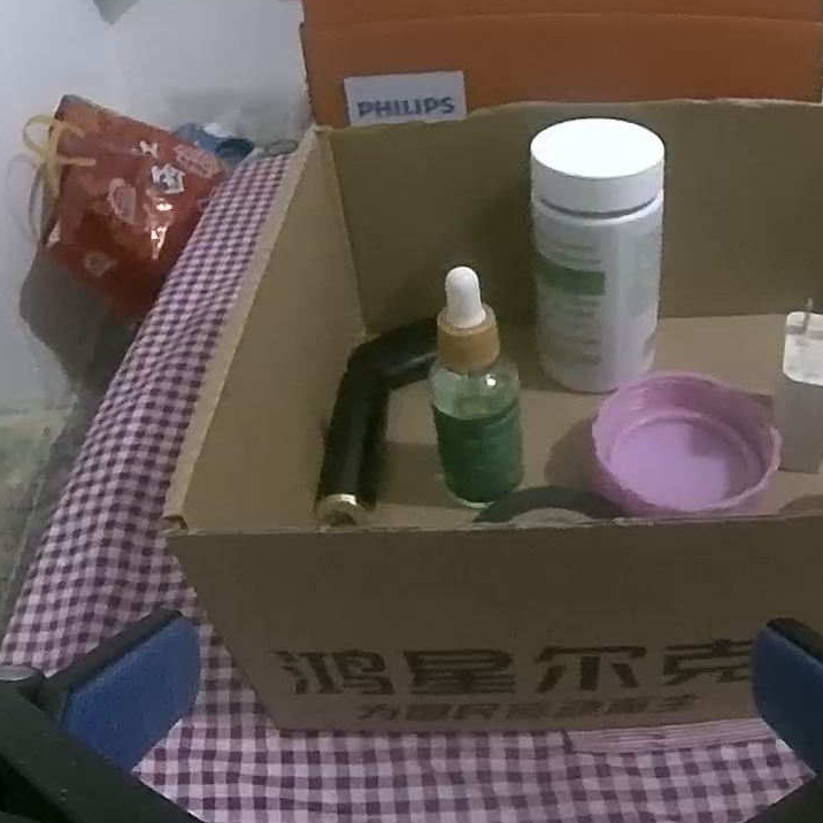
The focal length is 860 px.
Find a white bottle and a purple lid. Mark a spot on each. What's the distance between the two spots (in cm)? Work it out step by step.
White bottle: pixel (595, 255), depth ~ 30.2 cm
Purple lid: pixel (684, 445), depth ~ 32.7 cm
Difference across the image ~ 7.8 cm
Depth difference = 32.7 - 30.2 = 2.5 cm
Distance = sqrt(difference across the image**2 + depth difference**2) = sqrt(7.8**2 + 2.5**2) = 8.2 cm
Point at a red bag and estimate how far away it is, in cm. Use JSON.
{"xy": [122, 202], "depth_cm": 94.9}
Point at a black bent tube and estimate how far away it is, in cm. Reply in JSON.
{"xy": [362, 422], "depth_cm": 32.7}
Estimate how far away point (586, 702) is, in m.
0.239
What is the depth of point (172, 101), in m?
1.300
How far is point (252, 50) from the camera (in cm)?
126.1
